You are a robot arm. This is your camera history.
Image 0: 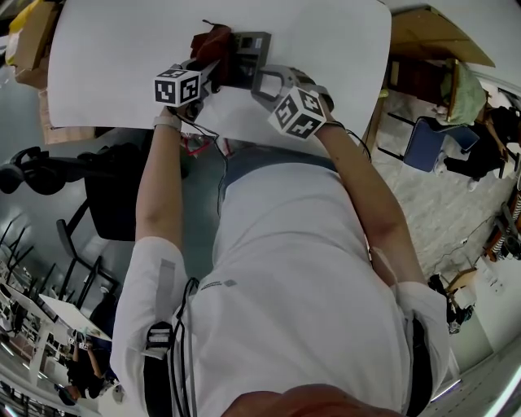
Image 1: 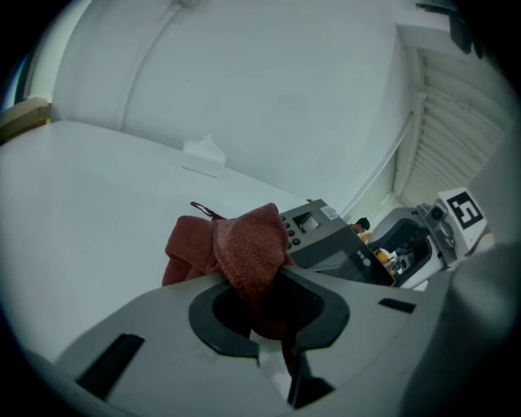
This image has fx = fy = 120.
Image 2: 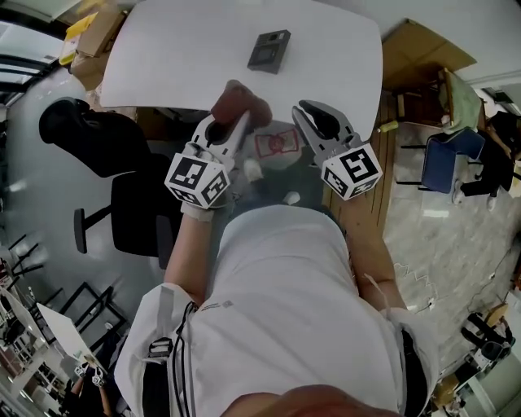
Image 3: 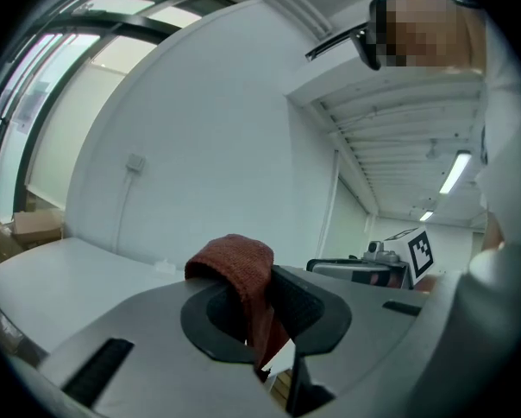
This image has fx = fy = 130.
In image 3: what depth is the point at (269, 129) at 98.5 centimeters
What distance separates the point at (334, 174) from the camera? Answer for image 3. 169.2 centimeters
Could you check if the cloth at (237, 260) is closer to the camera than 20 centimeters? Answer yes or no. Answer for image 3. yes
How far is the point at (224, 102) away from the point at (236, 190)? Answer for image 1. 31.1 centimeters
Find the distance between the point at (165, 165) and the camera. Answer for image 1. 22.0 centimeters
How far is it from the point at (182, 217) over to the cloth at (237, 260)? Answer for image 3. 75.4 centimeters
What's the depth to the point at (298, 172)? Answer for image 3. 124.7 centimeters
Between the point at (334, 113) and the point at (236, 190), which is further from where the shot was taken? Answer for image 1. the point at (334, 113)
